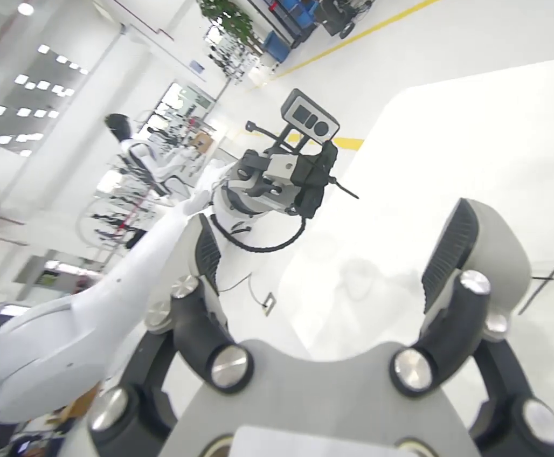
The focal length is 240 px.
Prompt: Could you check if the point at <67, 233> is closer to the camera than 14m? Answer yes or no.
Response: yes

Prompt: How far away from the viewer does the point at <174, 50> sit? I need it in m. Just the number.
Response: 5.77

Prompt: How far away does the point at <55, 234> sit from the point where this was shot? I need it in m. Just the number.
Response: 5.53

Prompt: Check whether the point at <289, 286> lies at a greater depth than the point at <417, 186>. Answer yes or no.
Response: yes

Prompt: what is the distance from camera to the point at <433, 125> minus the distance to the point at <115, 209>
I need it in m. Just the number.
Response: -5.11

